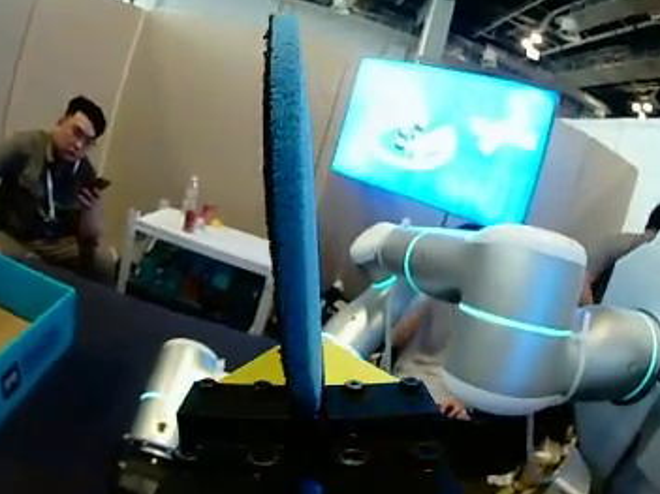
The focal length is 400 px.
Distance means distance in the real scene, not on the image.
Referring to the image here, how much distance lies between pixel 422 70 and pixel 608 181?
1.592 meters

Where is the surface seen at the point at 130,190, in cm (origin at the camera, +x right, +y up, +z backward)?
(-132.6, 34.4, -239.6)

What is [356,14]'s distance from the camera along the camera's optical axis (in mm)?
6533

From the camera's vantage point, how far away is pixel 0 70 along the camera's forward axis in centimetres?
155.3

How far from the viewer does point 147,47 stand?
220.6 centimetres

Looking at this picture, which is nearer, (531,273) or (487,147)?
(531,273)

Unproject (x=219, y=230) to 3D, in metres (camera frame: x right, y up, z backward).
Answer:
(-0.601, 0.084, -2.106)

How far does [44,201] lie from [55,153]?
22.1 centimetres

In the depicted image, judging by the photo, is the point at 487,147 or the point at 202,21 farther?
the point at 202,21

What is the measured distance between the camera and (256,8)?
6381 mm

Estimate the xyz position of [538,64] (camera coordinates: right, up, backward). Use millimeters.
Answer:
(4149, 3383, -6391)

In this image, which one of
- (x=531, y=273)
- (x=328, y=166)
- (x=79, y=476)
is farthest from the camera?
(x=328, y=166)

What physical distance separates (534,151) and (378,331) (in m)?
1.207

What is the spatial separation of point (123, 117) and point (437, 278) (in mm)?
2530

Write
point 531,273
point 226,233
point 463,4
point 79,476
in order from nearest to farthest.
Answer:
point 531,273 < point 79,476 < point 226,233 < point 463,4

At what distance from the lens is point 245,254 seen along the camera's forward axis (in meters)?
1.883

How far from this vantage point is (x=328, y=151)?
2259 mm

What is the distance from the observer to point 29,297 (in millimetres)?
700

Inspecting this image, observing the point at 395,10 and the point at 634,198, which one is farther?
the point at 395,10

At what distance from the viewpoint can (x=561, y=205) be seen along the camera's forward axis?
2112 millimetres

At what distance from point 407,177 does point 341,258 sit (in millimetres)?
652

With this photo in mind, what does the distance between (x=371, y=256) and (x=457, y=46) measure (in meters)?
7.172

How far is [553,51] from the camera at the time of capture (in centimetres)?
583.0
